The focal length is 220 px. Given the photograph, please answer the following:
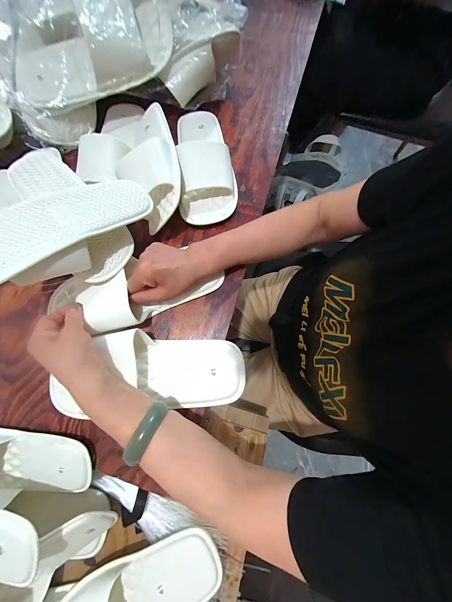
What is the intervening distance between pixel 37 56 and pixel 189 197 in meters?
0.33

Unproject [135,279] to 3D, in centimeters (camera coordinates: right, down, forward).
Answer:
(-12.0, -2.8, 28.4)

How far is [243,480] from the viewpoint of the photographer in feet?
0.74

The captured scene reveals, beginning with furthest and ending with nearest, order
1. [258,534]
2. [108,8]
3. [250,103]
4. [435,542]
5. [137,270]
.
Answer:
1. [250,103]
2. [108,8]
3. [137,270]
4. [258,534]
5. [435,542]

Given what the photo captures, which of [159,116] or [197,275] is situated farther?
[159,116]

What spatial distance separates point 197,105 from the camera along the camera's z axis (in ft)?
1.33

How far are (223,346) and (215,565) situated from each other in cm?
28.1

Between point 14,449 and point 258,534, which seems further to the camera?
point 14,449

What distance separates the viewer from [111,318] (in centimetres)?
29.5

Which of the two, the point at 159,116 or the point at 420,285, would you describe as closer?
the point at 420,285

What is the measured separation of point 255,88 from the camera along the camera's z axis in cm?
44.3

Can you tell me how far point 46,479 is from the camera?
291mm

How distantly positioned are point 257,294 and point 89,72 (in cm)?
48.5

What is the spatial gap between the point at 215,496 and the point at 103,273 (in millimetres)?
298

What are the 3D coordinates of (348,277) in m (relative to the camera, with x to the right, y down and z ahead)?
(0.138, -0.026, 0.242)

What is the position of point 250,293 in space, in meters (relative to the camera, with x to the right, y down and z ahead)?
(0.057, -0.017, 0.509)

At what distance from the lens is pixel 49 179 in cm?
32.7

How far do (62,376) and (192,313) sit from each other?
0.577 feet

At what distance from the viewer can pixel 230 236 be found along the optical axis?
31.7cm

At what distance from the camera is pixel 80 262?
27.3 cm

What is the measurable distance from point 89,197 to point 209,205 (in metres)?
0.18

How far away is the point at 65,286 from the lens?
336mm

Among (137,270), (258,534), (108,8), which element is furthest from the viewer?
(108,8)
